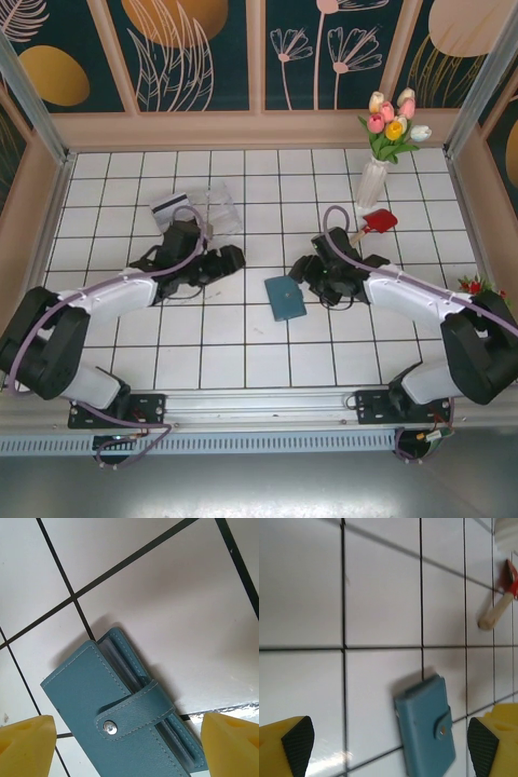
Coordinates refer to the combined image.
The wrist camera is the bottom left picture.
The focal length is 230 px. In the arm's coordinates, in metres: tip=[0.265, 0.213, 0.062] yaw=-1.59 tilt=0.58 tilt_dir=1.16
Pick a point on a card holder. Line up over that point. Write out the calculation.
Card holder: at (111, 714)
Where the gripper would land: (171, 679)
Error right in the image ≈ -0.031 m
Error up in the image ≈ -0.022 m
Image right, in the arm's axes = (cos(yaw), sin(yaw)) = (cos(-1.59), sin(-1.59)) = (-0.019, -1.000)
Image up, in the arm's axes = (-sin(yaw), cos(yaw)) = (1.000, -0.019)
Move = error right × image right + error up × image up = -0.031 × (-0.019, -1.000) + (-0.022) × (1.000, -0.019) = (-0.021, 0.031) m
New position = tip + move = (0.265, 0.213) + (-0.021, 0.031) = (0.244, 0.244) m
Distance to move = √((-0.021)² + 0.031²) = 0.037 m
Lined up before the move (within 0.02 m)? 0.037 ≥ 0.02, so no
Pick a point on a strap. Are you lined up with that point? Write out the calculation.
Strap: at (137, 704)
Where the gripper would land: (171, 679)
Error right in the image ≈ -0.015 m
Error up in the image ≈ -0.011 m
Image right, in the arm's axes = (cos(yaw), sin(yaw)) = (cos(-1.59), sin(-1.59)) = (-0.019, -1.000)
Image up, in the arm's axes = (-sin(yaw), cos(yaw)) = (1.000, -0.019)
Move = error right × image right + error up × image up = -0.015 × (-0.019, -1.000) + (-0.011) × (1.000, -0.019) = (-0.011, 0.015) m
New position = tip + move = (0.265, 0.213) + (-0.011, 0.015) = (0.254, 0.228) m
Distance to move = √((-0.011)² + 0.015²) = 0.019 m
Lined up (within 0.02 m)? 0.019 < 0.02, so yes
